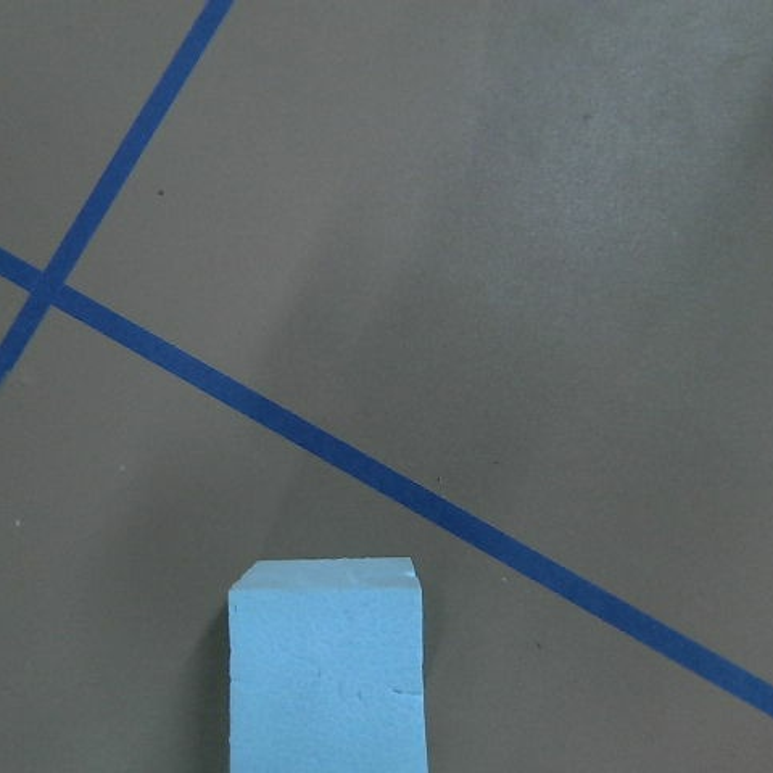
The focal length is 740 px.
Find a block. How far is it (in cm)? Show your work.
Position in the image: (324, 632)
Opposite edges: (231, 667), (421, 665)
Apparent size = sqrt((421 - 231)**2 + (667 - 665)**2) = 190 px
True size ~ 5.6 cm
Depth = focal length * true size / apparent size = 740 * 5.6 / 190 = 21.8 cm
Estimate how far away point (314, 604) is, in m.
0.222
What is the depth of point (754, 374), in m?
0.277
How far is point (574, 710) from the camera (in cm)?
27.1
